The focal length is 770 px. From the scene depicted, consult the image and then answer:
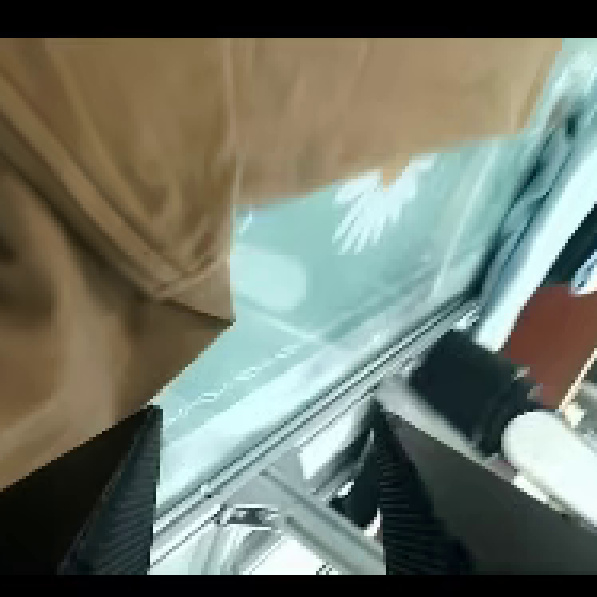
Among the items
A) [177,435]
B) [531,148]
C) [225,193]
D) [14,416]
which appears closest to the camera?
[14,416]

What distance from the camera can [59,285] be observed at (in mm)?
231

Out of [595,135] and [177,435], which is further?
[595,135]

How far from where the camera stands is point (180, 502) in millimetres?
409

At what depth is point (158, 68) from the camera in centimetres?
22.4

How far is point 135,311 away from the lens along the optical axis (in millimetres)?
278

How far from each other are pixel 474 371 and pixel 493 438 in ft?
0.205

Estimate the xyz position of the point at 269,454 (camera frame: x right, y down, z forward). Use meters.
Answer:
(-0.018, 0.097, 0.475)

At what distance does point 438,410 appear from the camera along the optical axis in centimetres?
62.0

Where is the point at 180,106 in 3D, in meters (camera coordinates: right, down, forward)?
(-0.037, -0.060, 0.241)

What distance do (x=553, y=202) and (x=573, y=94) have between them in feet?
0.313

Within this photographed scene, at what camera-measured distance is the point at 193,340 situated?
312 mm

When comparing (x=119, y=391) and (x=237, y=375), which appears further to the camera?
(x=237, y=375)

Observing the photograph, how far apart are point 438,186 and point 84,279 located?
310mm

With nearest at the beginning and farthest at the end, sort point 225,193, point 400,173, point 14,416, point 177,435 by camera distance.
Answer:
point 14,416
point 225,193
point 177,435
point 400,173

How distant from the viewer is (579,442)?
22.22 inches

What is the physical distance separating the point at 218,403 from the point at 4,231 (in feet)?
0.647

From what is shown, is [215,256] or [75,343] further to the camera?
[215,256]

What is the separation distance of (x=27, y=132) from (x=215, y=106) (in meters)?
0.078

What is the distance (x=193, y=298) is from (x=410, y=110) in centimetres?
16.7

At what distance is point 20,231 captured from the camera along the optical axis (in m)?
0.208

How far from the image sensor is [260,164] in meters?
0.299

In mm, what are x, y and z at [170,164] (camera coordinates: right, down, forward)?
(-42, -44, 251)
